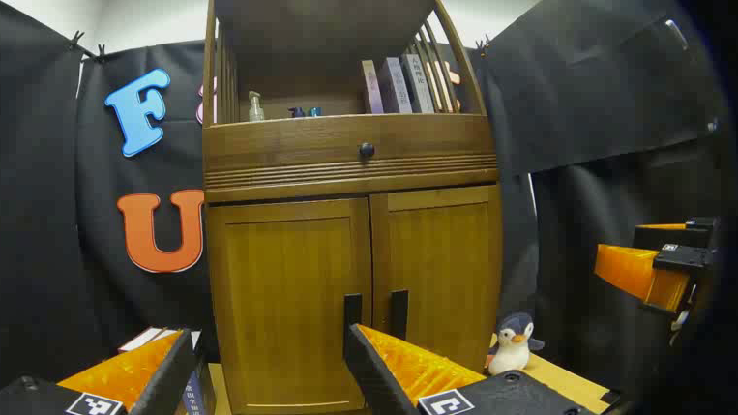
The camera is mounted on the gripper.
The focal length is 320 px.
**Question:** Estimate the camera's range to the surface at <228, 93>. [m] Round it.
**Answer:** Approx. 0.63 metres.

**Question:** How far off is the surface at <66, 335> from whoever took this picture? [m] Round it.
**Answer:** Approx. 0.50 metres.

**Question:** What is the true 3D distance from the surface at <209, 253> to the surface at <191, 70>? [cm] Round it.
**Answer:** Approx. 83 centimetres.

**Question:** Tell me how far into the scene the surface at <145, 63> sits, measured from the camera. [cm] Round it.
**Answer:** Approx. 79 centimetres.

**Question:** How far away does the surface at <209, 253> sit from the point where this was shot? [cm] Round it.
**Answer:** Approx. 44 centimetres.

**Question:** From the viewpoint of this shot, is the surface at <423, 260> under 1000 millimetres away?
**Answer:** Yes.

